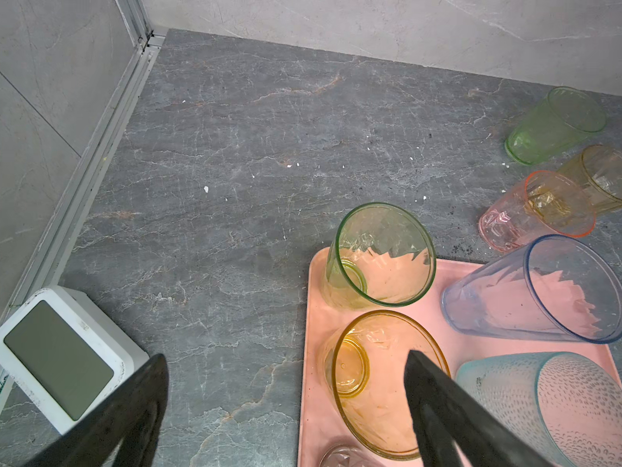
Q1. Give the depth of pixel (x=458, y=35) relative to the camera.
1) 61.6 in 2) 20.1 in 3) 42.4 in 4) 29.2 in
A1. 2

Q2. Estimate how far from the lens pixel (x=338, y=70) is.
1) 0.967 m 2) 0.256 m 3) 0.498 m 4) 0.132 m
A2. 3

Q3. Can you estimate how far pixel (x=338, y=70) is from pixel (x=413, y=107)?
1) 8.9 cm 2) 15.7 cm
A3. 2

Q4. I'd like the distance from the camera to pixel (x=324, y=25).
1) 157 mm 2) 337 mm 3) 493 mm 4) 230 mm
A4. 3

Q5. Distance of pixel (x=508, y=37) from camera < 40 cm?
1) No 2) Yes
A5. 1

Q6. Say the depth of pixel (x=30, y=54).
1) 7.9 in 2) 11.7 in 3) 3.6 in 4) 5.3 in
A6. 2

